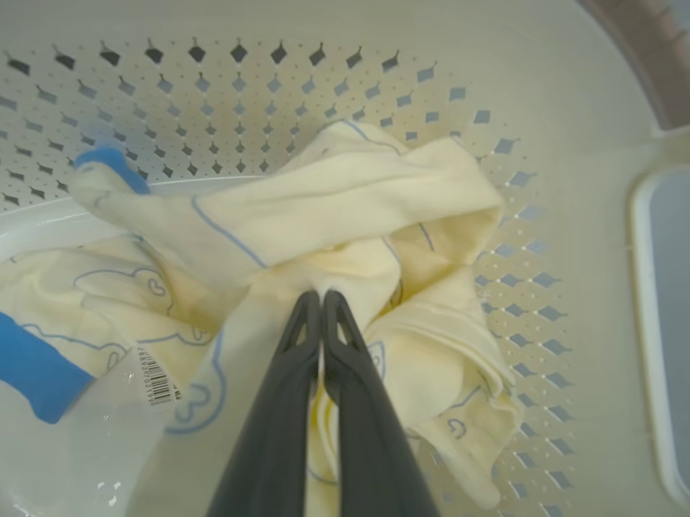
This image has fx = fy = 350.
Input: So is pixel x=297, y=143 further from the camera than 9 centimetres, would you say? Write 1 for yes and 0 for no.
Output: 1
